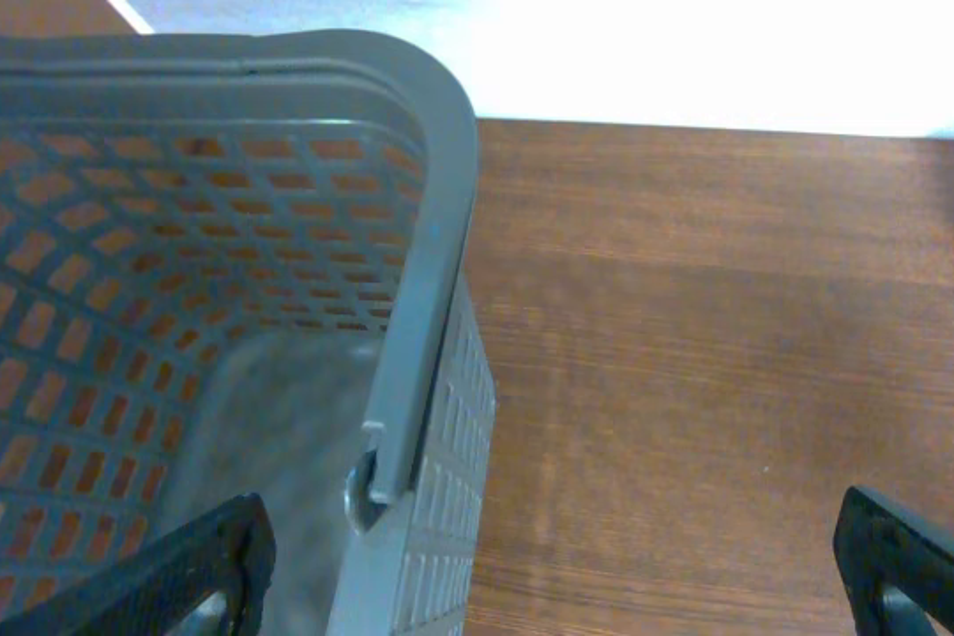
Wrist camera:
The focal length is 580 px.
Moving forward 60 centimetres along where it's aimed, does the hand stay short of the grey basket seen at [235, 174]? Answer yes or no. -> No.
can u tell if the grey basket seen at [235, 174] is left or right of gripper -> left
